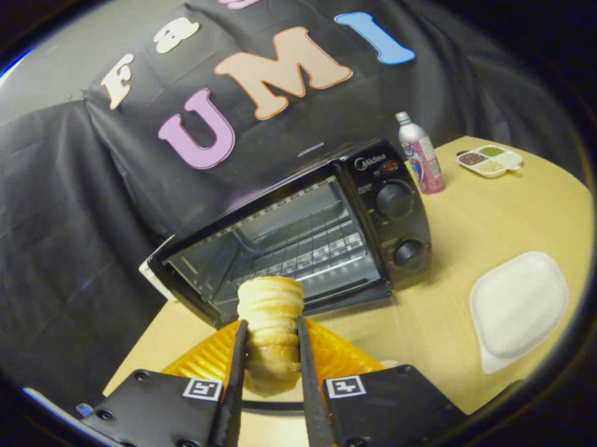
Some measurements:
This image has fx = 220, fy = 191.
Prompt: Which of the spot at <213, 167> and the spot at <161, 348> is the camera farther from?
Response: the spot at <213, 167>

Prompt: Which of the spot at <295, 102> and the spot at <396, 242> is the camera farther from?
Response: the spot at <295, 102>

Prompt: Which of the spot at <129, 336> and the spot at <168, 326> is the camera farther from?
Response: the spot at <129, 336>

